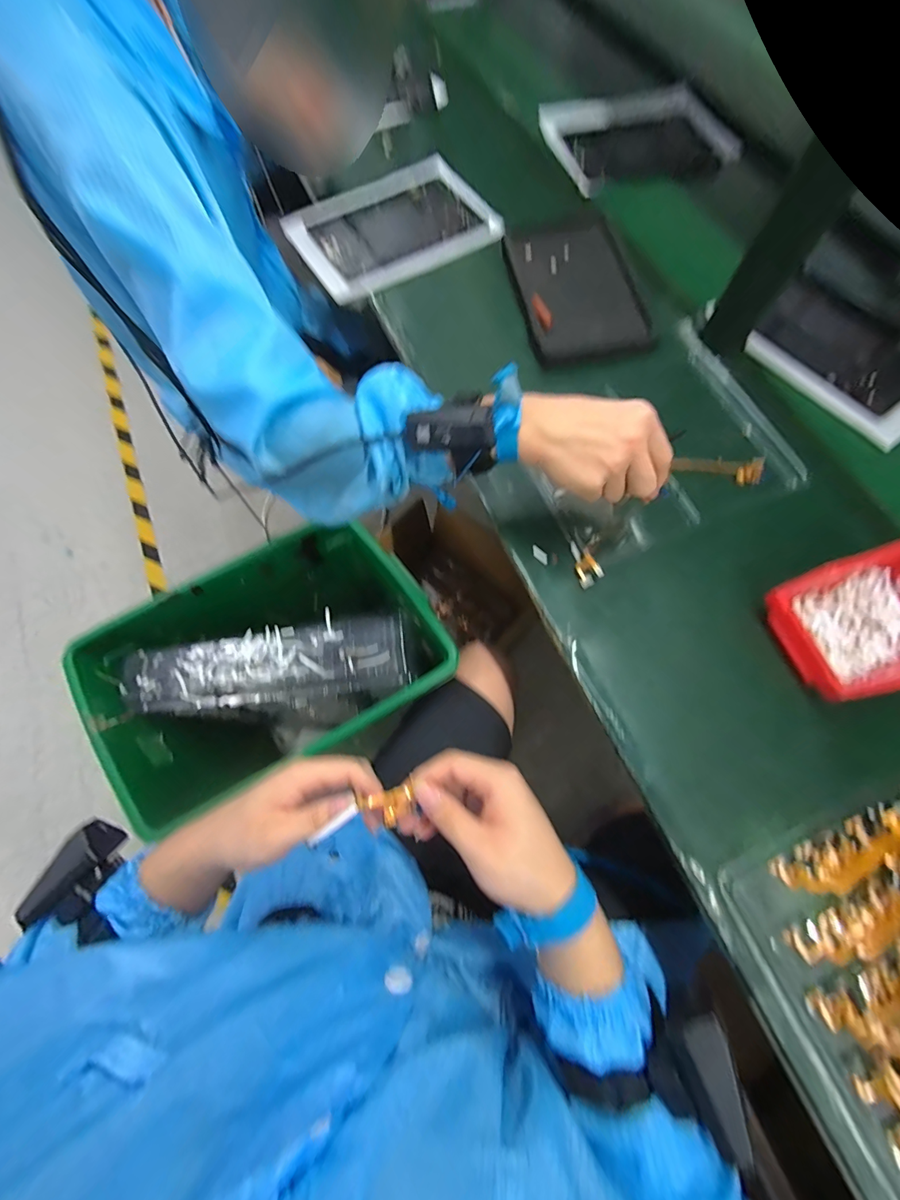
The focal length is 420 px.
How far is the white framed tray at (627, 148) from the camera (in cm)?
71.9
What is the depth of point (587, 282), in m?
0.55
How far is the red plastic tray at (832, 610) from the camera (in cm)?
37.9
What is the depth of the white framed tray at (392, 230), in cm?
63.6
